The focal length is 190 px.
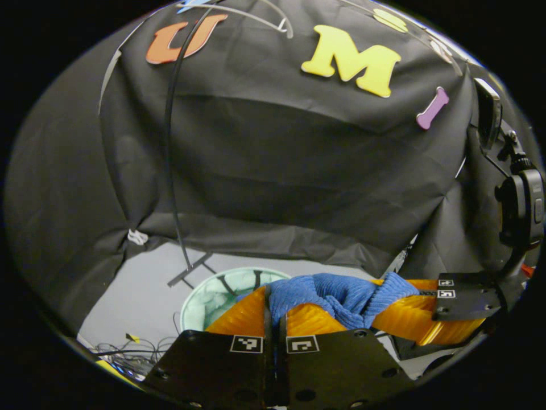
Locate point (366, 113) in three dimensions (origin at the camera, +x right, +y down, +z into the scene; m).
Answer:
(0.302, -0.343, 0.465)

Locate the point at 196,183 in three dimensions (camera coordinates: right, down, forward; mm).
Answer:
(-291, -95, 646)

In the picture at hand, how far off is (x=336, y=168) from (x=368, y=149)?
14.6cm

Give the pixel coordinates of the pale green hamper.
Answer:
[209, 296]

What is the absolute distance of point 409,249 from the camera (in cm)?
90.7

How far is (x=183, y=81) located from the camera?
384 mm

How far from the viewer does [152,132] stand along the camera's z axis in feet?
1.600

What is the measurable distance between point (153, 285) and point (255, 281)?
529 mm

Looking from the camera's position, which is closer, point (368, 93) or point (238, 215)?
point (368, 93)

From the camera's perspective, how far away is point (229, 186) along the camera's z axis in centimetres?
66.3

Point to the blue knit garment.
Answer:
(346, 296)

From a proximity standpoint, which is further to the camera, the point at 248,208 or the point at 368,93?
the point at 248,208

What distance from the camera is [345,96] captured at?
1.424 feet

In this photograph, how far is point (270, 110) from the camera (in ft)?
1.546

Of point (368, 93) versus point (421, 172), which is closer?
point (368, 93)

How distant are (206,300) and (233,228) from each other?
0.469 meters

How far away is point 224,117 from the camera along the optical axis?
0.479m

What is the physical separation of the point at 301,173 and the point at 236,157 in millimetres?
237

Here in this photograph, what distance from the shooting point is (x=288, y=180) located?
653mm
